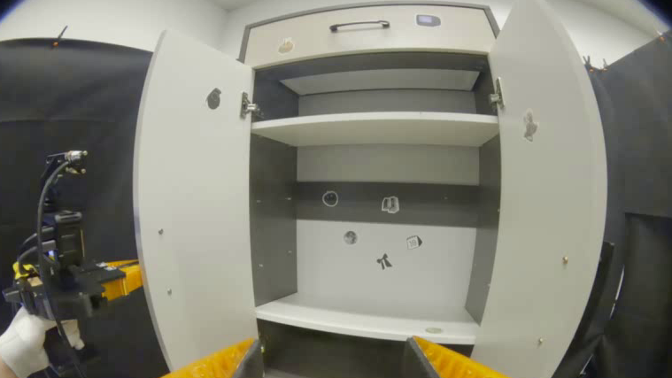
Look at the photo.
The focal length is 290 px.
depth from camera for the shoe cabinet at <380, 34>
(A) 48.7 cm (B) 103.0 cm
(A)
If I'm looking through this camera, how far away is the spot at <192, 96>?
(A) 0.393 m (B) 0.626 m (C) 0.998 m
(A)
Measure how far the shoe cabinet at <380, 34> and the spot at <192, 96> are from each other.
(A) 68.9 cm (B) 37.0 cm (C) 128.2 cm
(B)
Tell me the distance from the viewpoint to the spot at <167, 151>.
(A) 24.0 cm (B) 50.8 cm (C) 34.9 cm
(C)
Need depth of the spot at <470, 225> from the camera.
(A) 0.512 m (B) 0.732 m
(B)
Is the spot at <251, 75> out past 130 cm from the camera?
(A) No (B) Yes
(A)
